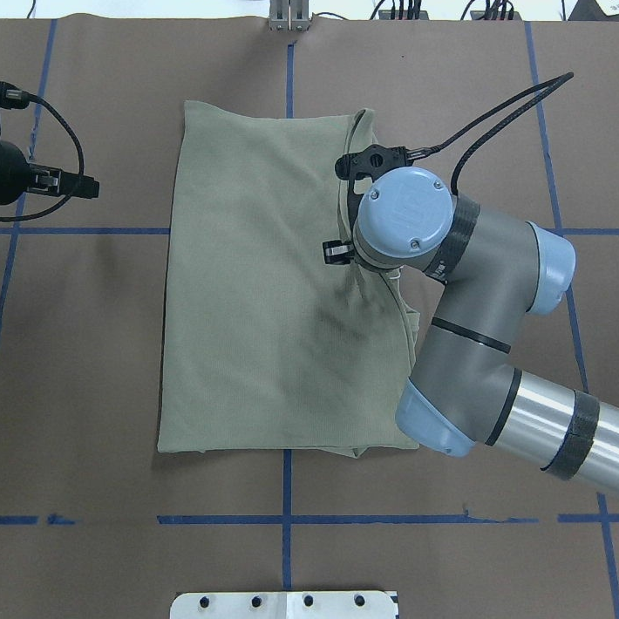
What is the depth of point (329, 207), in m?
0.907
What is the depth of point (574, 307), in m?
0.860
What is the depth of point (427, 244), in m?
0.514
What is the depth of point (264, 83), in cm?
99.2
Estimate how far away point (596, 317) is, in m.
0.857
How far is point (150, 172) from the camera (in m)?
0.934
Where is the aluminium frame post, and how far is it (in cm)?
(289, 10), 98.6 cm
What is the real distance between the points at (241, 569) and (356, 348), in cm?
31.3
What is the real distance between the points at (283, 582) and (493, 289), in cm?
44.4
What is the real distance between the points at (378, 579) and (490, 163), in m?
0.619
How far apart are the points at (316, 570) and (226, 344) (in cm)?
30.9
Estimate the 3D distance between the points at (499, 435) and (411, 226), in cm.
19.7
